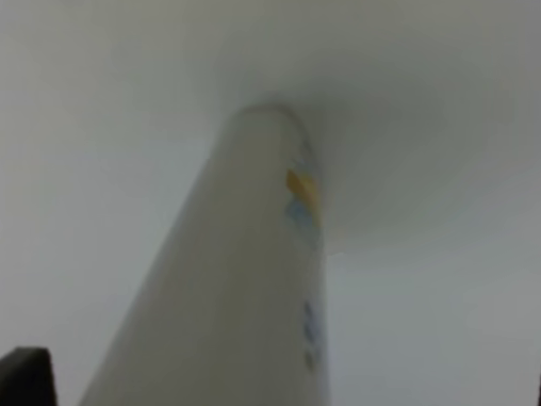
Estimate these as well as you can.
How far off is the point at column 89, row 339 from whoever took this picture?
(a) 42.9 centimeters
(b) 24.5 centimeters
(b)
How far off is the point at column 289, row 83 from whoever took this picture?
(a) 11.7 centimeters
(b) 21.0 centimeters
(b)
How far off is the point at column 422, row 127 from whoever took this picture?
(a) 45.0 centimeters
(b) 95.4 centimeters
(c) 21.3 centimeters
(c)
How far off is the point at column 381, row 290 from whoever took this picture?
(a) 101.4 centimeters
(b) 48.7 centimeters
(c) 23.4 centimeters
(c)
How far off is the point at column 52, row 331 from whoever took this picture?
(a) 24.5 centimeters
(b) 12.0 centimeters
(a)
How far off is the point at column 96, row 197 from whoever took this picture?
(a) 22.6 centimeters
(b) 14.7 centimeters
(a)
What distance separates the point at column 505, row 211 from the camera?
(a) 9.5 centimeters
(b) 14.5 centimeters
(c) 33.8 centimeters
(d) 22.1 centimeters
(d)
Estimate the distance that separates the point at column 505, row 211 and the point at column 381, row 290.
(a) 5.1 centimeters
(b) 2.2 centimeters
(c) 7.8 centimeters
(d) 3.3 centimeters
(a)
